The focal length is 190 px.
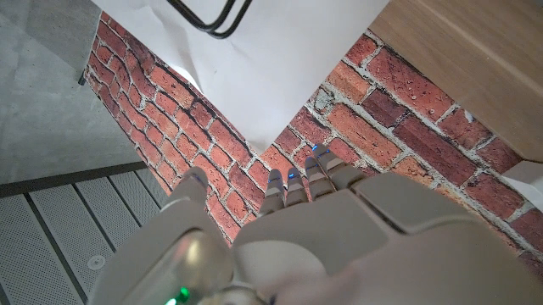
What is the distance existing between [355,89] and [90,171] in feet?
5.663

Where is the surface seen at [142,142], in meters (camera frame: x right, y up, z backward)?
(-0.525, 0.057, -0.790)

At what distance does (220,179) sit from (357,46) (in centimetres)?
54.3

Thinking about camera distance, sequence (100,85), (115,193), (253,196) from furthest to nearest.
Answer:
1. (115,193)
2. (100,85)
3. (253,196)

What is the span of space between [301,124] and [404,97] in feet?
0.803

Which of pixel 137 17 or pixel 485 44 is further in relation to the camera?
pixel 485 44

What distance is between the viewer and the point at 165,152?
74.5 cm

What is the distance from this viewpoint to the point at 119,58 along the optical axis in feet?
2.522

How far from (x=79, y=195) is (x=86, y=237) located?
0.925 ft

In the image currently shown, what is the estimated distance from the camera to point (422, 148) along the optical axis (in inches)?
17.72

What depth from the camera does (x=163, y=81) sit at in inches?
26.74

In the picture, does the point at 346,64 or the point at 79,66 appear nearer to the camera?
the point at 346,64

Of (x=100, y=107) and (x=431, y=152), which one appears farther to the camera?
(x=100, y=107)

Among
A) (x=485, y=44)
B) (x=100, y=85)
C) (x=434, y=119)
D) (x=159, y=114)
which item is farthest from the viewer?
(x=100, y=85)

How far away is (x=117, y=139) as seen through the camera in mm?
1348

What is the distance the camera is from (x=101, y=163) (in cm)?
138.2

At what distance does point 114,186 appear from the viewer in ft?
4.548

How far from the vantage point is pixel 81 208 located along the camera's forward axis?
116.2cm

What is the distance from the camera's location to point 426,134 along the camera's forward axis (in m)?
0.444

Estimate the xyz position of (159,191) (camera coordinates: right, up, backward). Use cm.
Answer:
(-92.1, -26.2, -160.3)

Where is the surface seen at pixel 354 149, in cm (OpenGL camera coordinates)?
(22.7, 1.9, -49.6)

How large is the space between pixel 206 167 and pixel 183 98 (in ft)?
0.785

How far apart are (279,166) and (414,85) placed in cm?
37.5
